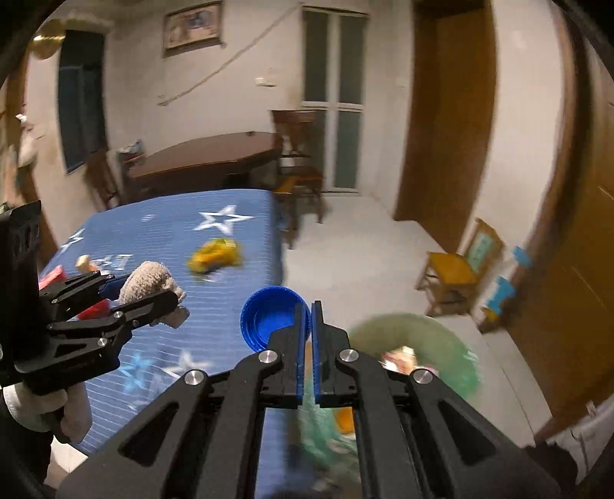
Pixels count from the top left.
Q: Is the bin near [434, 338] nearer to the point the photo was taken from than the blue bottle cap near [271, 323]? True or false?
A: False
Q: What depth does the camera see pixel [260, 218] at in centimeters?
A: 58.4 centimeters
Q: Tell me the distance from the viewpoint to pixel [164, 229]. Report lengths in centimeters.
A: 54.5 centimeters
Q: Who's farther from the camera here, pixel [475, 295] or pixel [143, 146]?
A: Pixel [143, 146]
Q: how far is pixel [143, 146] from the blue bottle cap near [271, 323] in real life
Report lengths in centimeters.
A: 261.4 centimeters
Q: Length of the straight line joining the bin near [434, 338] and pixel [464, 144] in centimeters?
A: 155.1 centimeters
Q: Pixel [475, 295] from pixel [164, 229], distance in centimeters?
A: 151.2 centimeters
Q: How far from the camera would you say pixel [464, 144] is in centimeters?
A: 125.3 centimeters
